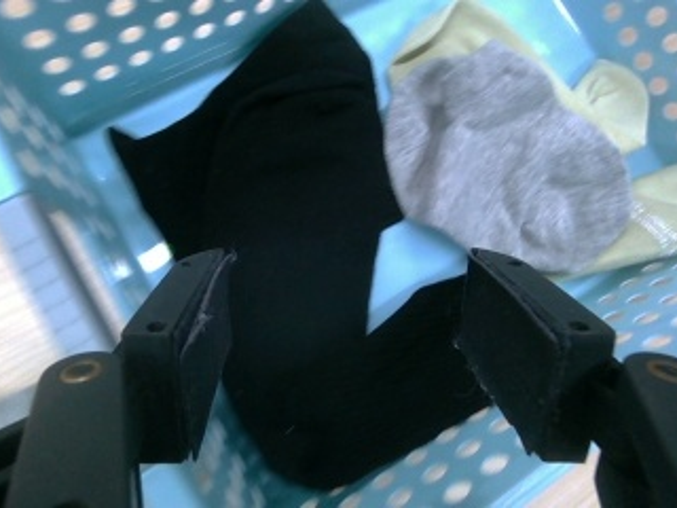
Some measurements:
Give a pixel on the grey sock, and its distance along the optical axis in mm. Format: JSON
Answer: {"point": [500, 168], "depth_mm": 216}
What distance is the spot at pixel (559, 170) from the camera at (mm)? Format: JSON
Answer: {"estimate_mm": 220}
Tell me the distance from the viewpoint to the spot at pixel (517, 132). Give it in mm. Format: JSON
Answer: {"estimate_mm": 212}
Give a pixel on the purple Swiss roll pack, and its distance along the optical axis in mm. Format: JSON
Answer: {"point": null, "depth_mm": null}
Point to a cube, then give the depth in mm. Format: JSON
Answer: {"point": null, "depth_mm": null}
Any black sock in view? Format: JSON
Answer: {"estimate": true}
